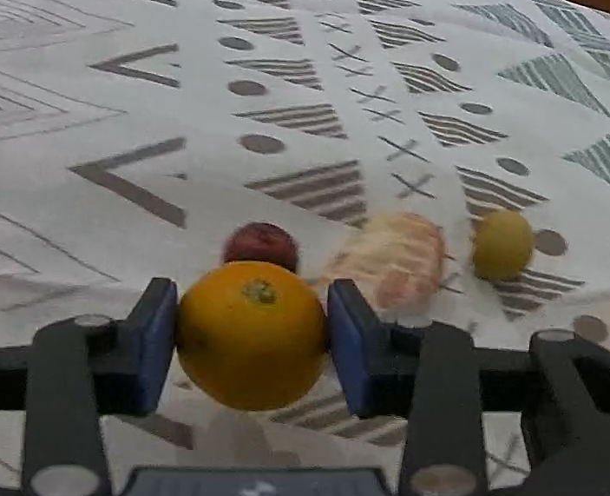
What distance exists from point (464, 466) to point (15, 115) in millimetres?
232

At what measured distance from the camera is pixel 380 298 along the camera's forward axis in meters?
0.203

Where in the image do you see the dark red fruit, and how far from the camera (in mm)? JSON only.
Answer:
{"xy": [259, 243], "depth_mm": 208}

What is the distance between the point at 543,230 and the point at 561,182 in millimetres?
41

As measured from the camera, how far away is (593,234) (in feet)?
0.918

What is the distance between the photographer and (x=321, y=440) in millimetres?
184

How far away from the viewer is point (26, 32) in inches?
11.42

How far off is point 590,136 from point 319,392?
241 millimetres

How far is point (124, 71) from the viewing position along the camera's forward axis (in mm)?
283

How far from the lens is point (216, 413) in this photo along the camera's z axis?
0.598 ft

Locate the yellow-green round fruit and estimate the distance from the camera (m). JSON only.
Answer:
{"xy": [503, 243], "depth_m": 0.238}

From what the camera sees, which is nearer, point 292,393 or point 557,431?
point 557,431

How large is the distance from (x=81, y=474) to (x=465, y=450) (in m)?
0.043

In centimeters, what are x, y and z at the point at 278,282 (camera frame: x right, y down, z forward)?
(-0.6, 0.8, 14.1)

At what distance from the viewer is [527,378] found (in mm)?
97

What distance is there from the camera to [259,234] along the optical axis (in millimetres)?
210

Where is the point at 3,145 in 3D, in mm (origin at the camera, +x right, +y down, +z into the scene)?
(-116, -37, 227)

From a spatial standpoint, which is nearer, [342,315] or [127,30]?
[342,315]

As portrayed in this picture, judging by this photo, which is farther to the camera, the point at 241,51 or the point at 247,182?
the point at 241,51
